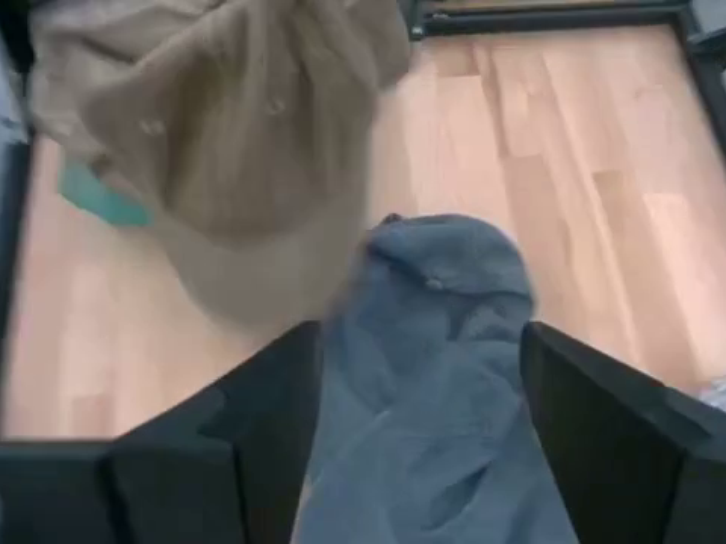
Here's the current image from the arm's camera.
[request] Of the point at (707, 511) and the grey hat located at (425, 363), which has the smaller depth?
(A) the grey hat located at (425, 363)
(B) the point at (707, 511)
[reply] B
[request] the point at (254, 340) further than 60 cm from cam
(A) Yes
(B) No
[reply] B
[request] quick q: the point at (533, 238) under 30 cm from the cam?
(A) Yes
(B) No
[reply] B
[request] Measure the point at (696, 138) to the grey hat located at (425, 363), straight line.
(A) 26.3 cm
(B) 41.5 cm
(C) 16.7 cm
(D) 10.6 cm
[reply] B
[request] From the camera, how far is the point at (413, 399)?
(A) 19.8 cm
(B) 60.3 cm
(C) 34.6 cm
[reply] C
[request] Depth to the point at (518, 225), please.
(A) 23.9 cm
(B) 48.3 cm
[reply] B
